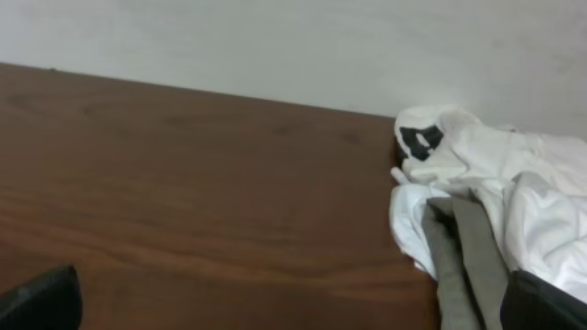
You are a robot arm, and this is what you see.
- closer one (the spot at pixel (95, 170), the spot at pixel (523, 62)): The spot at pixel (95, 170).
- the spot at pixel (384, 53) distance from viewpoint: 58.6 cm.
- d(the spot at pixel (457, 145), the spot at pixel (425, 314)): 19.9 cm.
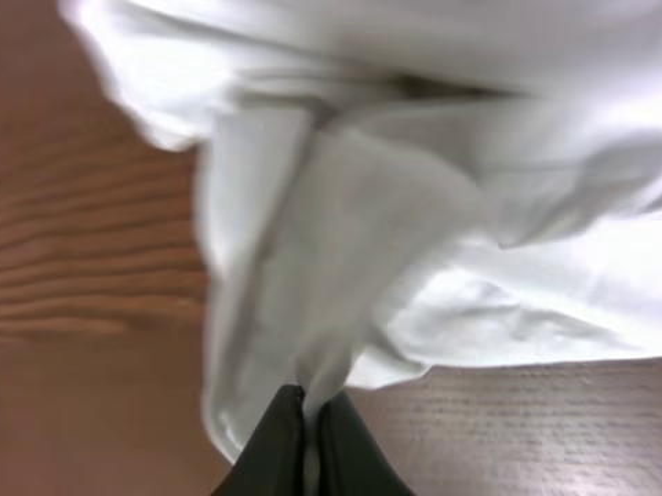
- closer one (the spot at pixel (617, 230), the spot at pixel (66, 325)): The spot at pixel (617, 230).
- the spot at pixel (578, 225) distance from viewpoint: 13.7 cm.
- d(the spot at pixel (651, 335), the spot at pixel (611, 77)): 7.7 cm.
